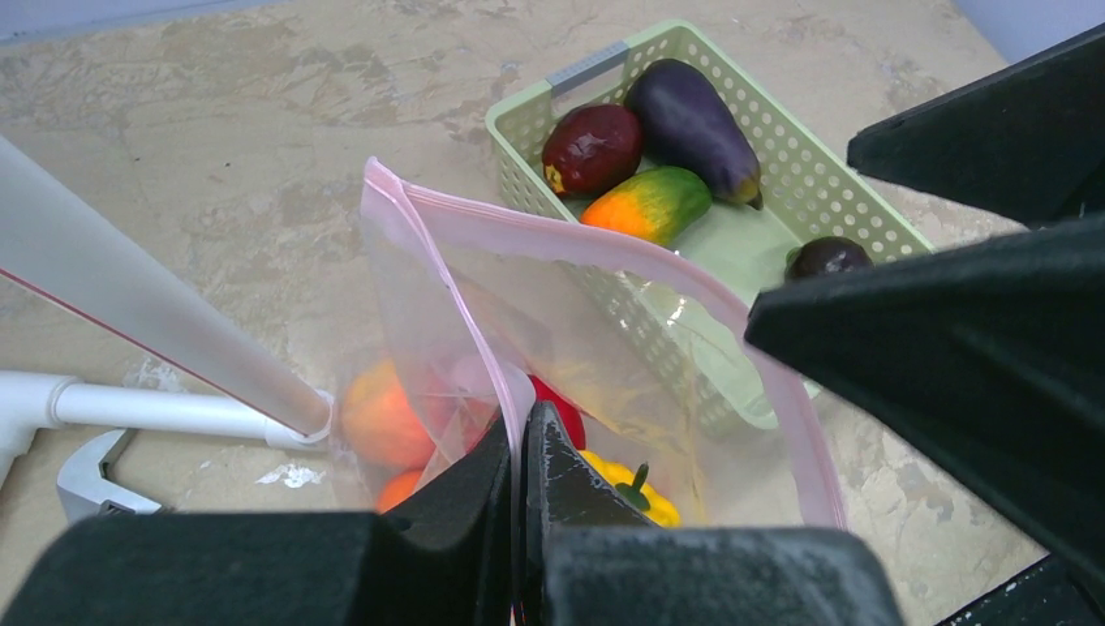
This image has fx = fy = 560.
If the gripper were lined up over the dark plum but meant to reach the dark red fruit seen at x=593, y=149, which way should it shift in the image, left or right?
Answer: Left
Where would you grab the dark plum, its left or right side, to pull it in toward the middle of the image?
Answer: Left
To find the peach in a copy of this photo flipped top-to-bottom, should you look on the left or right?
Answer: Left
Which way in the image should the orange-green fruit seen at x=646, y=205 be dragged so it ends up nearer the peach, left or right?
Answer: Left
